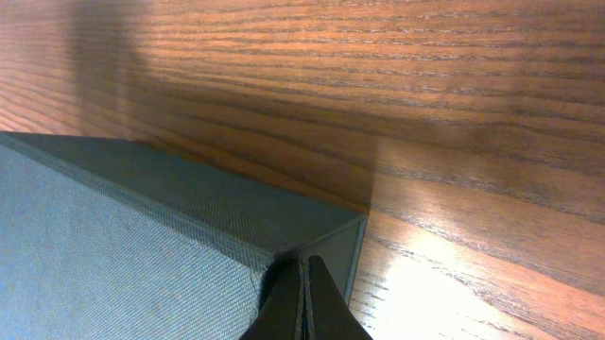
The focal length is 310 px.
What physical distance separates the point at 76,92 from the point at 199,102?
0.169m

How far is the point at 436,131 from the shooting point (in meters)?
0.133

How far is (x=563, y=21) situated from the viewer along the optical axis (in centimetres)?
11.0

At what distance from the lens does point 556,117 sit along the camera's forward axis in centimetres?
11.2

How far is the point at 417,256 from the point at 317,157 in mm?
68

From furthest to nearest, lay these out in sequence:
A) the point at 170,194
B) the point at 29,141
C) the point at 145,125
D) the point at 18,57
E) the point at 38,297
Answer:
the point at 18,57
the point at 145,125
the point at 29,141
the point at 38,297
the point at 170,194

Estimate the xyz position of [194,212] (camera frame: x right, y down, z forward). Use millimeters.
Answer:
(-37, 15, 107)

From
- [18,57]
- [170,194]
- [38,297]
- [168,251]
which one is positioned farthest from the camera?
[18,57]

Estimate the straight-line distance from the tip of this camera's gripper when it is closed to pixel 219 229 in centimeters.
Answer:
2.9

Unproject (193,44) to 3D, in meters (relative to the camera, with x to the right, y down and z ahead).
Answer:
(-0.072, -0.084, 0.206)

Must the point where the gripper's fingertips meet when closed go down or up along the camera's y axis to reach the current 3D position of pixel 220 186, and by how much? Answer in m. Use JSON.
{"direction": "up", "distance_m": 0.026}

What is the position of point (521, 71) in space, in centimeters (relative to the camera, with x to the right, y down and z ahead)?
(8.5, -3.7, 11.7)

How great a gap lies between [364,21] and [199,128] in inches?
4.82

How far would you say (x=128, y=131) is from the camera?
0.812 ft

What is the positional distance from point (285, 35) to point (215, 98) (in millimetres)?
62

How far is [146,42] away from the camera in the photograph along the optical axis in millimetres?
232

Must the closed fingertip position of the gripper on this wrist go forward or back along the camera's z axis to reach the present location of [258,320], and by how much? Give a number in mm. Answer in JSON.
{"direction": "back", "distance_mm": 33}

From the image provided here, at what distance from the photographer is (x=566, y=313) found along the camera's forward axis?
0.113m

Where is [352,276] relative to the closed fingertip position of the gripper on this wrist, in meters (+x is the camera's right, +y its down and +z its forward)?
(0.025, 0.017, 0.053)

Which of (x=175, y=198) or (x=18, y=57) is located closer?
(x=175, y=198)

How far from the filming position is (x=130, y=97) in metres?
0.244

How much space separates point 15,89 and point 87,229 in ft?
1.195

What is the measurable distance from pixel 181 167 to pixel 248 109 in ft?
0.171

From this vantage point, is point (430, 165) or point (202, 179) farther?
point (202, 179)

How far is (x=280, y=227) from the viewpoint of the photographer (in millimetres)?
109

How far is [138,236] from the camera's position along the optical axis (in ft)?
0.346
